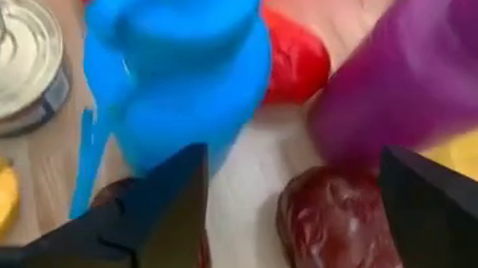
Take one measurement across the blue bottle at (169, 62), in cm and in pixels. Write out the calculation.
Real span ≈ 6.9 cm
Opposite edges: (83, 56), (270, 69)
Span in the image = √((270 − 83)² + (69 − 56)²) = 187 px
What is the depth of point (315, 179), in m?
0.238
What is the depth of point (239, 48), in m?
0.142
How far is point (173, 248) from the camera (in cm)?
7.6
